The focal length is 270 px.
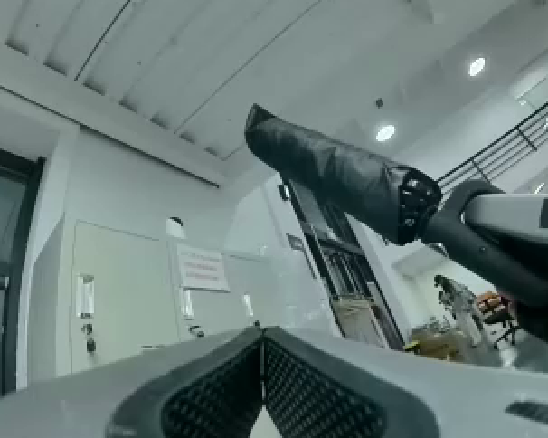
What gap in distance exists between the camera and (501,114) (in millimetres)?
5286

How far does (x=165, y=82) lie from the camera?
4.616ft

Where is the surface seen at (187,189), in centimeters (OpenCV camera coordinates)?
(-59.4, -20.1, 180.3)

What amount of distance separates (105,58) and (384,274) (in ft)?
20.158

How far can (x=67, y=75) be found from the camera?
1139 mm

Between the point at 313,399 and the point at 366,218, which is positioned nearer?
the point at 313,399

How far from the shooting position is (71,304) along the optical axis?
1.680 feet

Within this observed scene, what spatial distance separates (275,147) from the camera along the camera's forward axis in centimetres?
28.5

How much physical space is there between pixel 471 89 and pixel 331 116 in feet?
20.675

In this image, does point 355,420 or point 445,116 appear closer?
point 355,420

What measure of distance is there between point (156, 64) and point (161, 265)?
116.7 cm

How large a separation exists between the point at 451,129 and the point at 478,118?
732mm

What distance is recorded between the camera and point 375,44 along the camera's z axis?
1580 millimetres

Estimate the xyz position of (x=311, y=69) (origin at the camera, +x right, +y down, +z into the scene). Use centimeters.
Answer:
(26.1, -97.5, 163.6)

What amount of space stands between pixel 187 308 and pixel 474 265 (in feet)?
2.462

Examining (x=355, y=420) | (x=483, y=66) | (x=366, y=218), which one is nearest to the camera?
(x=355, y=420)

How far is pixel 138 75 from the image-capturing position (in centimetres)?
130.9

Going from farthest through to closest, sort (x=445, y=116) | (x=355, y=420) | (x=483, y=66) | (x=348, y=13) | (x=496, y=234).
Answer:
(x=445, y=116) > (x=483, y=66) > (x=348, y=13) > (x=496, y=234) > (x=355, y=420)

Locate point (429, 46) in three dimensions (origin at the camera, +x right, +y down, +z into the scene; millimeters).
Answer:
(1082, -1151, 1529)

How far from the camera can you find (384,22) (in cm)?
145.5

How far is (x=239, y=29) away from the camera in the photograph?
128.0 centimetres

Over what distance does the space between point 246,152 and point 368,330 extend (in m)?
2.105

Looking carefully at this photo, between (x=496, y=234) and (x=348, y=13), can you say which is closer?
(x=496, y=234)
